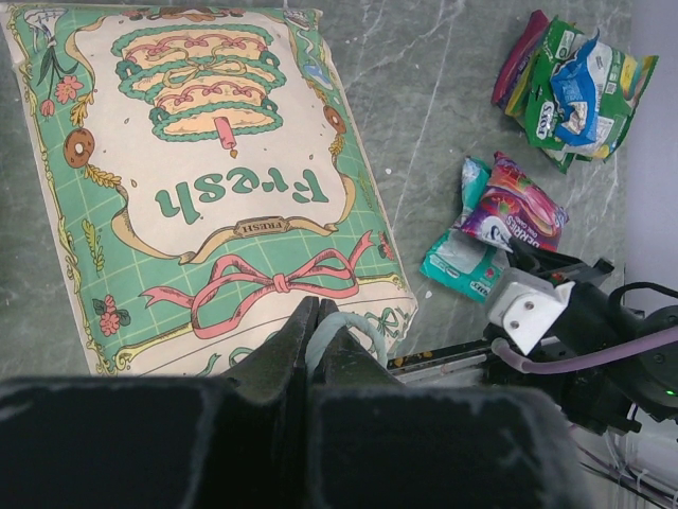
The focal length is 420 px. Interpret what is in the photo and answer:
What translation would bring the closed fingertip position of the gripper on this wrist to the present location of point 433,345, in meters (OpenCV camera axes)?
(0.121, 0.093, 0.379)

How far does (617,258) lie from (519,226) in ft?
1.14

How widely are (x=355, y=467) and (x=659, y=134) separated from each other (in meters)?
0.88

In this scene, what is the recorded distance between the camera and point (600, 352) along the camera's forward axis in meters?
0.30

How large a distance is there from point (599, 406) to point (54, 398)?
0.59 meters

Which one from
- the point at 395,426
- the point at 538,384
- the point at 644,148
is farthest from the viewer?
the point at 644,148

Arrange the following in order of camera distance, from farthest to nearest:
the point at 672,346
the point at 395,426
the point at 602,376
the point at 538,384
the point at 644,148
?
the point at 644,148
the point at 538,384
the point at 602,376
the point at 672,346
the point at 395,426

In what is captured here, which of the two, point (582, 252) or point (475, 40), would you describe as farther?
point (582, 252)

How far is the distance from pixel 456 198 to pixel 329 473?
0.53 meters

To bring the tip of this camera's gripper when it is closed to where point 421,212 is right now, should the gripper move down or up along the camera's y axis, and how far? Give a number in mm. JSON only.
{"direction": "up", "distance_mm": 73}

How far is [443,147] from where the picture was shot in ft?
1.68

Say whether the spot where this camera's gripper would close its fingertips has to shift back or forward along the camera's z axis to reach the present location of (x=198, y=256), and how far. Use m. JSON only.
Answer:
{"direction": "forward", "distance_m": 0.036}

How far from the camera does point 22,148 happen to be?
0.33 meters

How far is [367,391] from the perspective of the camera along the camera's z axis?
1.36 inches

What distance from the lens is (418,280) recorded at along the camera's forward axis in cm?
50.9

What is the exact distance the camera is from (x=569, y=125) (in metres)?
0.47

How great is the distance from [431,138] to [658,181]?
472 millimetres

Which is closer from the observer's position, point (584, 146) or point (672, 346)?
point (672, 346)

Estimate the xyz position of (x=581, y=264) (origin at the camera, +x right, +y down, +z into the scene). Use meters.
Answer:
(0.226, 0.007, 0.382)

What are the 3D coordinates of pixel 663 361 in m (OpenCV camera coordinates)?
(0.221, 0.070, 0.277)

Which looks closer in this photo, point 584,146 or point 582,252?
point 584,146

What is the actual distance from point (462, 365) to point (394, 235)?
20.5 centimetres

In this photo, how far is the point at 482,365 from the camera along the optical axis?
0.57 meters

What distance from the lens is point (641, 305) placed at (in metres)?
0.74

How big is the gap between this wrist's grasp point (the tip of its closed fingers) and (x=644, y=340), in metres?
0.25

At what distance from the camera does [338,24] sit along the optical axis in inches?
17.31

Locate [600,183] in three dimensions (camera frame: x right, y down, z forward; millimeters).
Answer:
(422, -118, 661)
